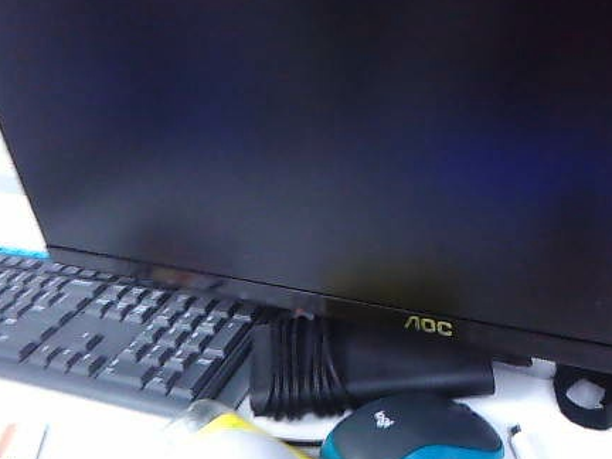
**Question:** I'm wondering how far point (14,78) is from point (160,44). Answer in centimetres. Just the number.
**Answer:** 11.2

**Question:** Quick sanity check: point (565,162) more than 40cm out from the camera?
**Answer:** No.

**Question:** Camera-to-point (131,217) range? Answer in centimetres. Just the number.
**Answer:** 37.8

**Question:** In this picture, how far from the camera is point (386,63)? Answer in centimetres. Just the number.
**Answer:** 25.5

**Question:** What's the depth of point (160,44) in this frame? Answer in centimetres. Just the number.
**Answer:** 30.2

